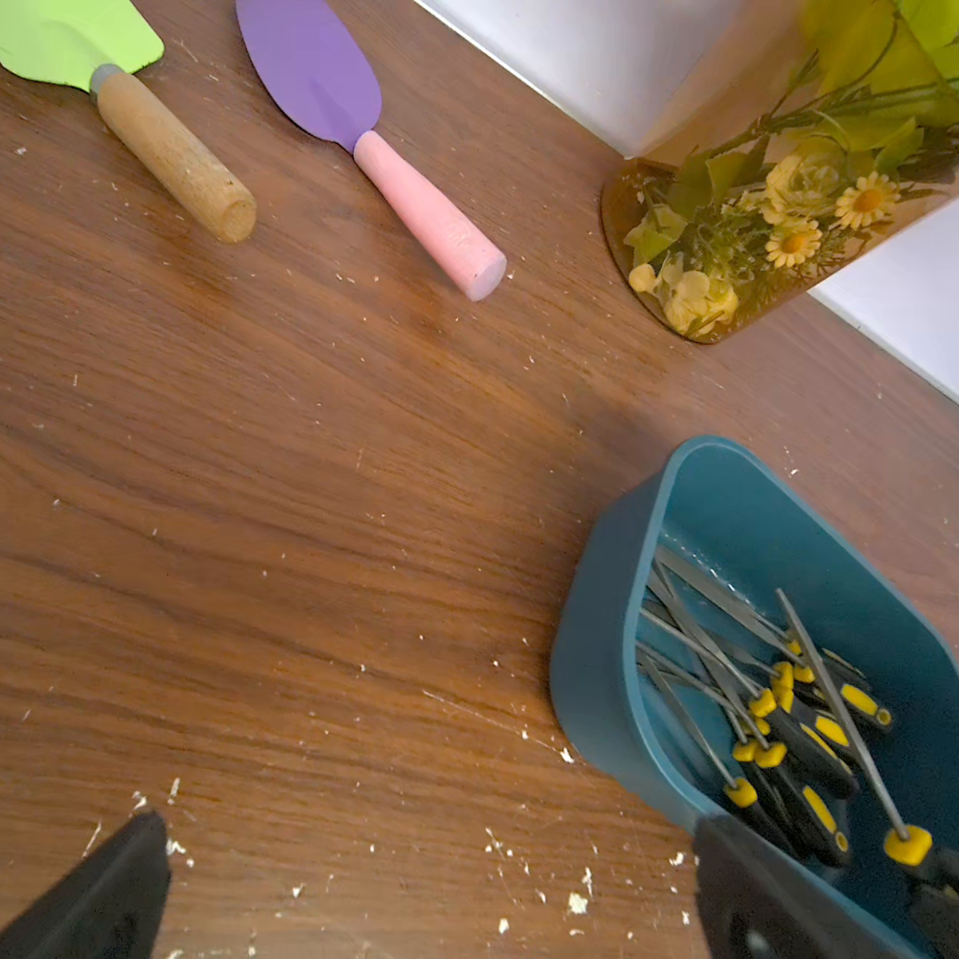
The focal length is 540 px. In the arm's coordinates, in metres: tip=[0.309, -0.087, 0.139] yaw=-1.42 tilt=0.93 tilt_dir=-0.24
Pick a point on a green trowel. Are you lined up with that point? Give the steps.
Green trowel: pixel (84, 45)
Going straight down, the gripper lands at: (270, 783)
Error right in the image ≈ -0.114 m
Error up in the image ≈ 0.285 m
Image right, in the arm's axes = (cos(yaw), sin(yaw)) = (cos(-1.42), sin(-1.42)) = (0.150, -0.989)
Image up, in the arm's axes = (-sin(yaw), cos(yaw)) = (0.989, 0.150)
Move = error right × image right + error up × image up = -0.114 × (0.150, -0.989) + 0.285 × (0.989, 0.150) = (0.265, 0.155) m
Goal = tip + move = (0.309, -0.087) + (0.265, 0.155) = (0.574, 0.068) m
Distance to move = √(0.265² + 0.155²) = 0.307 m
Lined up (within 0.02 m)? 0.307 ≥ 0.02, so no
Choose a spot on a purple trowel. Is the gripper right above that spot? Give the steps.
Purple trowel: pixel (308, 57)
Going straight down, the gripper lands at: (270, 783)
Error right in the image ≈ -0.019 m, after correcting for the viewing angle (in raw pixels, the point is right of the landing spot)
Error up in the image ≈ 0.340 m
Image right, in the arm's axes = (cos(yaw), sin(yaw)) = (cos(-1.42), sin(-1.42)) = (0.150, -0.989)
Image up, in the arm's axes = (-sin(yaw), cos(yaw)) = (0.989, 0.150)
Move = error right × image right + error up × image up = -0.019 × (0.150, -0.989) + 0.340 × (0.989, 0.150) = (0.333, 0.070) m
Goal = tip + move = (0.309, -0.087) + (0.333, 0.070) = (0.642, -0.017) m
Distance to move = √(0.333² + 0.070²) = 0.340 m
Lined up (within 0.02 m)? 0.340 ≥ 0.02, so no
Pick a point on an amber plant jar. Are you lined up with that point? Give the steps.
Amber plant jar: pixel (825, 137)
Going straight down, the gripper lands at: (270, 783)
Error right in the image ≈ 0.221 m
Error up in the image ≈ 0.284 m
Image right, in the arm's axes = (cos(yaw), sin(yaw)) = (cos(-1.42), sin(-1.42)) = (0.150, -0.989)
Image up, in the arm's axes = (-sin(yaw), cos(yaw)) = (0.989, 0.150)
Move = error right × image right + error up × image up = 0.221 × (0.150, -0.989) + 0.284 × (0.989, 0.150) = (0.314, -0.176) m
Goal = tip + move = (0.309, -0.087) + (0.314, -0.176) = (0.623, -0.263) m
Distance to move = √(0.314² + (-0.176)²) = 0.360 m
Lined up (within 0.02 m)? 0.360 ≥ 0.02, so no
